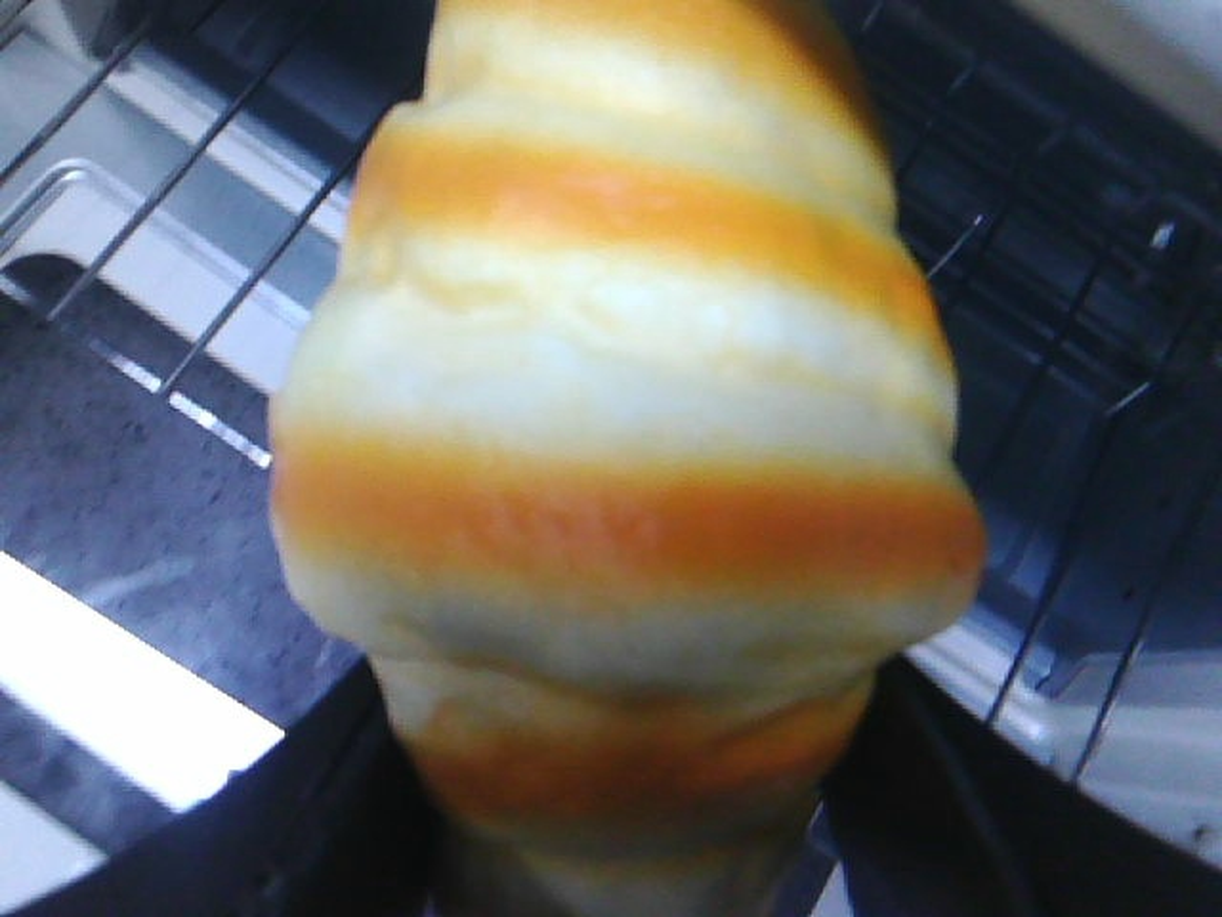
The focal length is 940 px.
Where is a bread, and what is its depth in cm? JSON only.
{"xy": [621, 495], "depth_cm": 8.0}
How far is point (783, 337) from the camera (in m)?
0.084
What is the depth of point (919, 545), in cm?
8.8
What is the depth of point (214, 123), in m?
0.209
